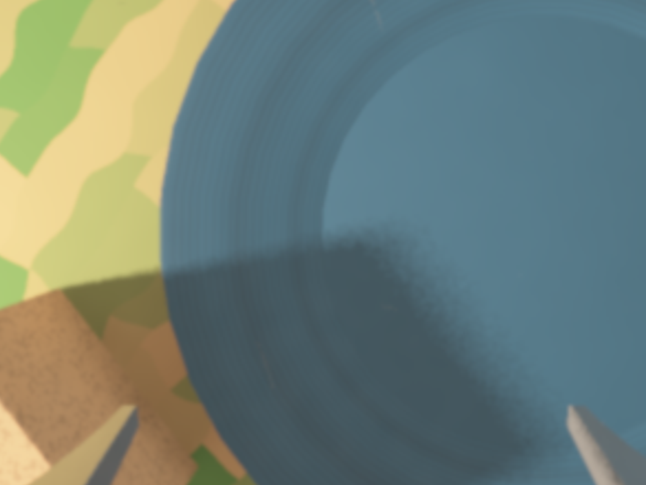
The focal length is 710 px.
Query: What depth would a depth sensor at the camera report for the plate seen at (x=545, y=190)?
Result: 9.8 in
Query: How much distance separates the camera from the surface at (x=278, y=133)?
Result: 9.8 in
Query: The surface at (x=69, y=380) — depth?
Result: 9.5 in
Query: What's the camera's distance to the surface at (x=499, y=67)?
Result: 9.7 in
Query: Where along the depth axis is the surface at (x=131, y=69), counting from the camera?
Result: 10.4 in
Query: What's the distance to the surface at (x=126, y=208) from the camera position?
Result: 10.6 in
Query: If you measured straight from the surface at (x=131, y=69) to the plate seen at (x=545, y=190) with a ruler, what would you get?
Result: 6.2 in
